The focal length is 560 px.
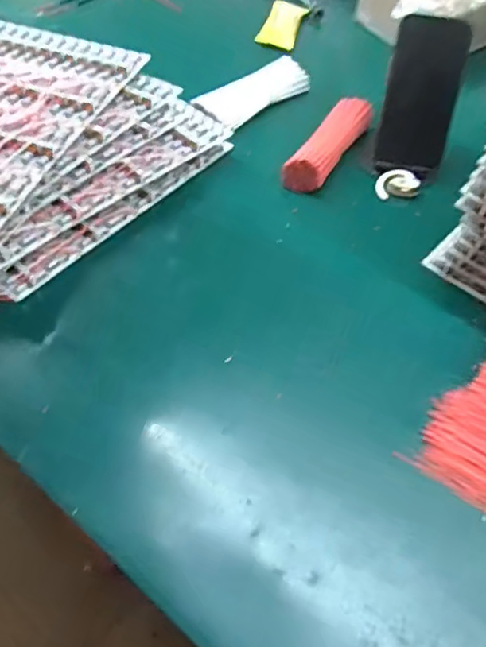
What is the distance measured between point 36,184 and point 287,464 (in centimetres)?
31.9

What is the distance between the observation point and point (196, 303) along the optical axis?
513mm

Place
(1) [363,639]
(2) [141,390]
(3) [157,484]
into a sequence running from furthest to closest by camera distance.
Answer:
(2) [141,390], (3) [157,484], (1) [363,639]

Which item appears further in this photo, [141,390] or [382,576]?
[141,390]

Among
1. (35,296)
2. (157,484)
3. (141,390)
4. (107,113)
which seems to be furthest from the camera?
(107,113)

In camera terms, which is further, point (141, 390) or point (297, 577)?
point (141, 390)

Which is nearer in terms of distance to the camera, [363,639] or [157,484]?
[363,639]

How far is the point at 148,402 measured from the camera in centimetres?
45.2

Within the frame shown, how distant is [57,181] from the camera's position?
51.6 centimetres

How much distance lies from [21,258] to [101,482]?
220 millimetres

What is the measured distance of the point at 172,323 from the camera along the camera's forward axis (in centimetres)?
49.9

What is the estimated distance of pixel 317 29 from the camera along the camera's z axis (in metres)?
0.809

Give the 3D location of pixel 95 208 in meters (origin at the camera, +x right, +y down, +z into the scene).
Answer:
(-0.140, -0.109, 0.539)

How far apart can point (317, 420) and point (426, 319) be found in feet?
0.473

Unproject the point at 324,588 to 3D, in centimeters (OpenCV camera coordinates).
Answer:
(5.4, 17.5, 36.7)

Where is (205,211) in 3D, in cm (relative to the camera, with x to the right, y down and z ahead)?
(-3.8, -11.4, 57.6)

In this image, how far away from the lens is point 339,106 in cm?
65.9

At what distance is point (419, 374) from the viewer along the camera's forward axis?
18.29 inches

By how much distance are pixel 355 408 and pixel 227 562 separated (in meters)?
0.155

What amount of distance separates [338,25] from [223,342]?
567mm

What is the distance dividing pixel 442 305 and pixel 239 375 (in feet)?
0.659

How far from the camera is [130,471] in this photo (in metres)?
0.414

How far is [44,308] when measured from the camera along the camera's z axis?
0.503 m
